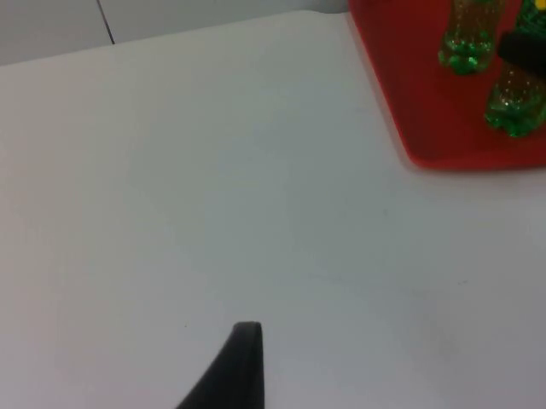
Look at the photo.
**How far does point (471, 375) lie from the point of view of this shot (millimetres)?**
392 millimeters

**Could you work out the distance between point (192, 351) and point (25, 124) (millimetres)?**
364 millimeters

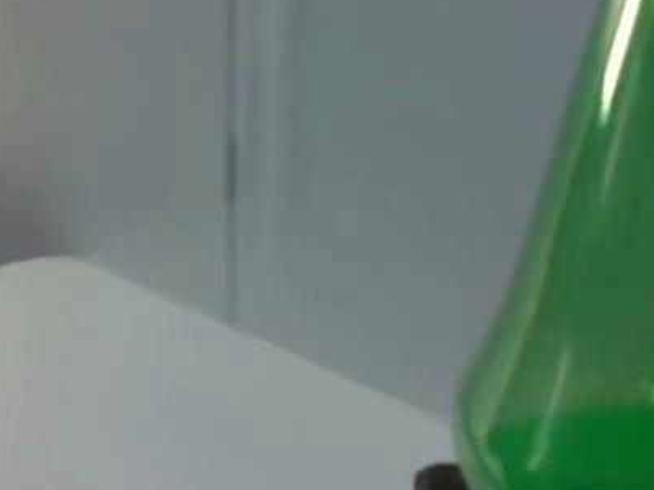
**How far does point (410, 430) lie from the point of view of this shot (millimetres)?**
593 millimeters

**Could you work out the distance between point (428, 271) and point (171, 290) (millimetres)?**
245 millimeters

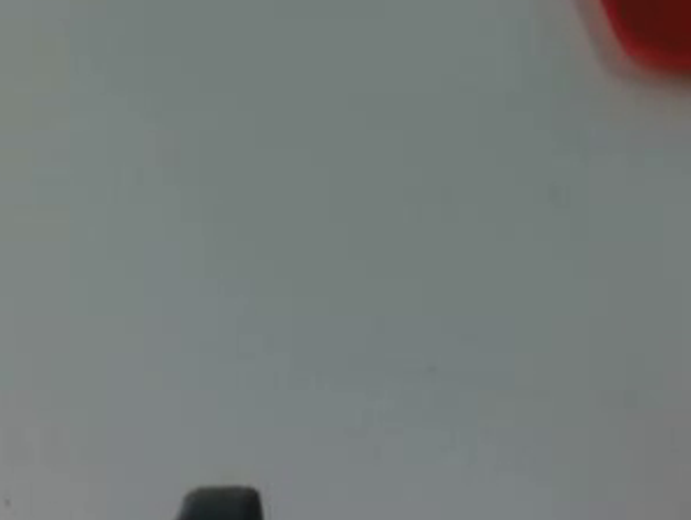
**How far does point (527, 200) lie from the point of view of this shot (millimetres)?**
497 millimeters

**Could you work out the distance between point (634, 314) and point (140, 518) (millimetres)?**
171 millimeters

